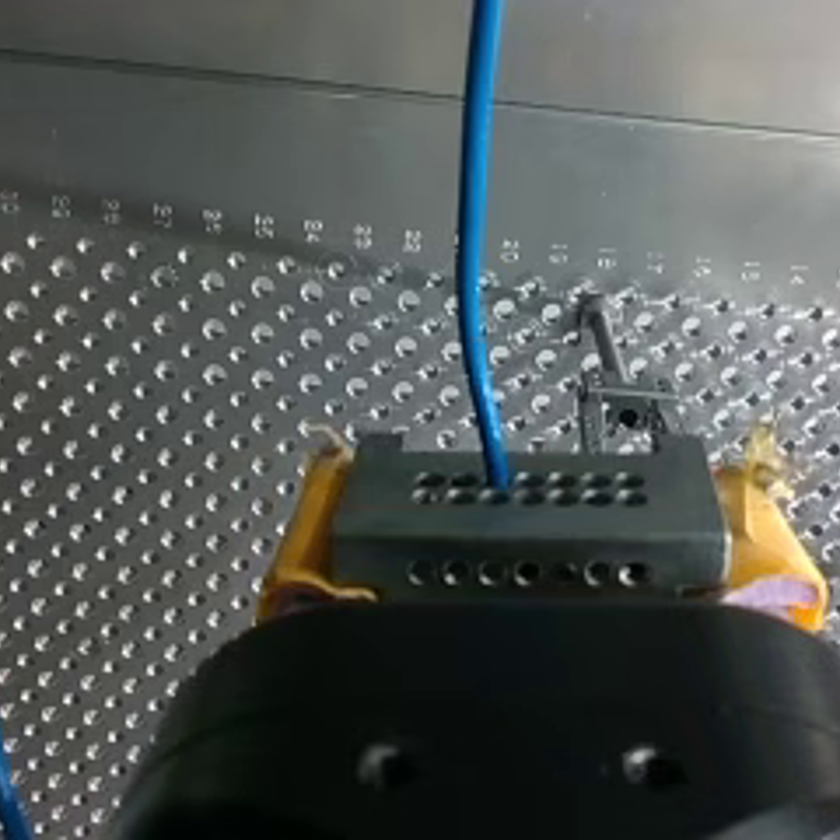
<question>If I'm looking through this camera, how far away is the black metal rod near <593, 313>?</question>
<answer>43.5 cm</answer>
